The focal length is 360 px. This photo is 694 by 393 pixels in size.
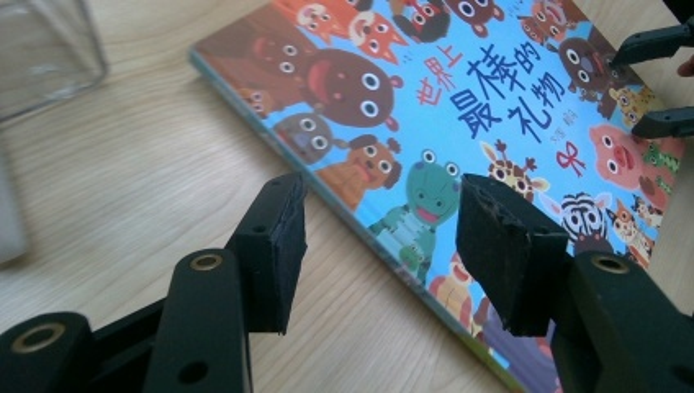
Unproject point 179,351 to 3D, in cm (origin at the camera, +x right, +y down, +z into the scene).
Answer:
(-2.4, 2.2, 5.0)

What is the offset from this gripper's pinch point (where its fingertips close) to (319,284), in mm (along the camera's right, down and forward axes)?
(-22, 32, 48)

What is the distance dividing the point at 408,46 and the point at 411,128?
0.051 m

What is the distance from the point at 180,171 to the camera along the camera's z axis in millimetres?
154

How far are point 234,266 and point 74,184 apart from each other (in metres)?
0.111

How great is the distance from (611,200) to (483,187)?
184 mm

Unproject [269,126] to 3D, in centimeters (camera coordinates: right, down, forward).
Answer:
(-3.3, -3.0, 15.2)

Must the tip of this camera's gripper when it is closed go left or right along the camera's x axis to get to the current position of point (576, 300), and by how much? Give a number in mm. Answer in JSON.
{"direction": "right", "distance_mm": 32}

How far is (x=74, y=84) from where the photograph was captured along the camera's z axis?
14.7 centimetres

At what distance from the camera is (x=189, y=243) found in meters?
0.147

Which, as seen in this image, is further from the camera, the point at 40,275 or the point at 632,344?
the point at 40,275

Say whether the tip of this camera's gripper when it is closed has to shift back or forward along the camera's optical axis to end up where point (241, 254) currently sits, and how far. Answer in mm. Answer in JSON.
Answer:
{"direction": "back", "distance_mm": 42}

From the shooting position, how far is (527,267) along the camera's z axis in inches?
2.77

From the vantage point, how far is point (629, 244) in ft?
0.710

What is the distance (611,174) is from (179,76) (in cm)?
26.3

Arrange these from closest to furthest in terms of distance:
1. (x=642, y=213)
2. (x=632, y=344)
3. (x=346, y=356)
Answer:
(x=632, y=344) → (x=346, y=356) → (x=642, y=213)

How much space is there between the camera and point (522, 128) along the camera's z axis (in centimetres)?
21.1

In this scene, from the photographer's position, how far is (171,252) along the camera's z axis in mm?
143

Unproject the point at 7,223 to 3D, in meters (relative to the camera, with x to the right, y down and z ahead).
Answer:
(-0.122, 0.010, 0.127)

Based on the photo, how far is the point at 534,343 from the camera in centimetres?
17.0

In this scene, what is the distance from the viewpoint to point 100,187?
0.141 meters

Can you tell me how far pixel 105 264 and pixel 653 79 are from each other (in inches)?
17.42

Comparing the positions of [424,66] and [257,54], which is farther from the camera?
[424,66]

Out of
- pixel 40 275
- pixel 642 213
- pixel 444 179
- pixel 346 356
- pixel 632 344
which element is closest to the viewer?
pixel 632 344

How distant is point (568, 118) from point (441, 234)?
0.137m

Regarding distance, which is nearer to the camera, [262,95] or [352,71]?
[262,95]

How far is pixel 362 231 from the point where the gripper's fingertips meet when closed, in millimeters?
45
